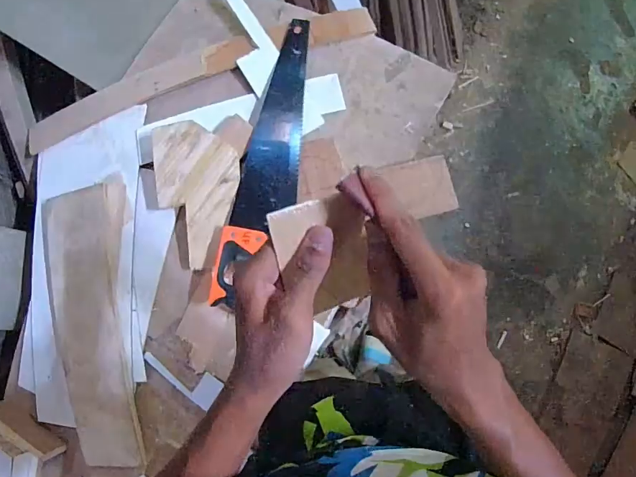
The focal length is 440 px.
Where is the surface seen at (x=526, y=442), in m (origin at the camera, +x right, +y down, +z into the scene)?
(0.160, 0.149, 0.282)

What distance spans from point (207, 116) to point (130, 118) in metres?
0.144

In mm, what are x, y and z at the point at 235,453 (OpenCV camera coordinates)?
(-65, 162, 306)

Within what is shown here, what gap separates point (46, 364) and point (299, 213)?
2.108ft

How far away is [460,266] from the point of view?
9.70 inches

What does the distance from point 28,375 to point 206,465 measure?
0.567 meters

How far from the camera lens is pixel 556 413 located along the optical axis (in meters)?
1.242

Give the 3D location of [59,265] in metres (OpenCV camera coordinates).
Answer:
(-0.424, 0.028, 0.637)

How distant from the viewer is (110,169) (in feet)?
2.276

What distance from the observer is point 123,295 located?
0.666 meters

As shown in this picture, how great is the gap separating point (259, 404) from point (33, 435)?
65.5 cm

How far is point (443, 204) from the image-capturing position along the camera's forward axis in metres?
0.636

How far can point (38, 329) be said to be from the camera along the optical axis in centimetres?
66.5

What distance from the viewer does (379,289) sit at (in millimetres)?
268

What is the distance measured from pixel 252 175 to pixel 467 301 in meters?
0.482

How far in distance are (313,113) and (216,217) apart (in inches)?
8.68

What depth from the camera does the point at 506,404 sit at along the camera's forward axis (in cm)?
28.2

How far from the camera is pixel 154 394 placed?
0.647 metres
